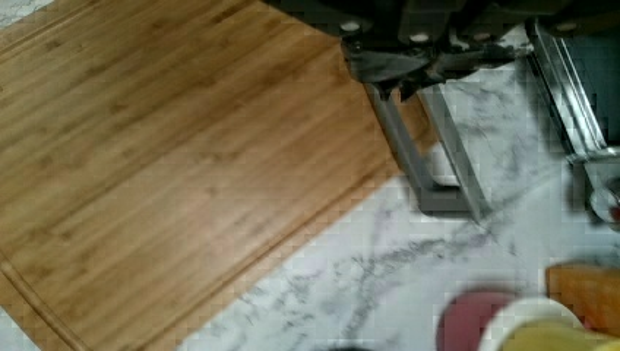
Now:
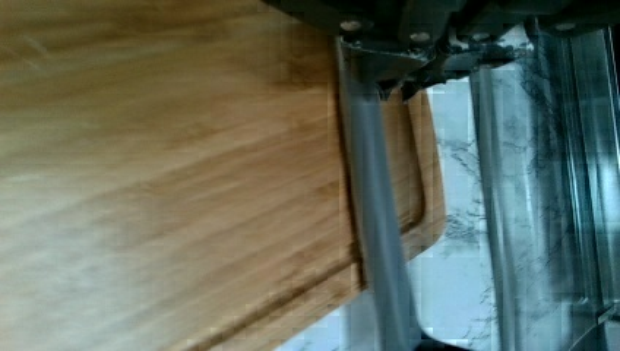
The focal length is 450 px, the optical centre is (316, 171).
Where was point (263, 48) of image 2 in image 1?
[325, 72]
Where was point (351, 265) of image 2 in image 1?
[392, 159]
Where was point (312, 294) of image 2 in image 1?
[374, 175]
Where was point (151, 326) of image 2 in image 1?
[308, 195]
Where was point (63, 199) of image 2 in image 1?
[266, 154]
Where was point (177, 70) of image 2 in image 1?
[292, 95]
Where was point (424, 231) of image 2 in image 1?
[432, 135]
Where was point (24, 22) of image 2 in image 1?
[237, 96]
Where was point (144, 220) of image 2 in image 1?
[295, 156]
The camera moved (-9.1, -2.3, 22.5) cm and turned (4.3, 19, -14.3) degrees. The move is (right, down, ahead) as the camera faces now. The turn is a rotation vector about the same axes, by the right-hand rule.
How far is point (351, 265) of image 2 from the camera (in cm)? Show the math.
Same point in image 1: (392, 159)
Lens distortion: small
Corrected for the turn = (392, 159) rotated by (-4.3, -19, 14.3) degrees = (239, 193)
Disparity in x = 239 − 351 = -112 px
Pixels from centre = 239 − 316 = -77 px
Depth = (focal length × move right − pixels from centre × move ahead) ÷ disparity = (450 × (-9.1) − (-77) × 22.5) ÷ (-112) = (-4095 − (-1732.5)) ÷ (-112) = -2362.5 ÷ (-112) = 21.1 cm
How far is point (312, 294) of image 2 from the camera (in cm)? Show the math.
Same point in image 1: (374, 175)
Lens distortion: small
Corrected for the turn = (374, 175) rotated by (-4.3, -19, 14.3) degrees = (217, 205)
Disparity in x = 217 − 312 = -95 px
Pixels from centre = 217 − 316 = -99 px
Depth = (focal length × move right − pixels from centre × move ahead) ÷ disparity = (450 × (-9.1) − (-99) × 22.5) ÷ (-95) = (-4095 − (-2227.5)) ÷ (-95) = -1867.5 ÷ (-95) = 19.7 cm
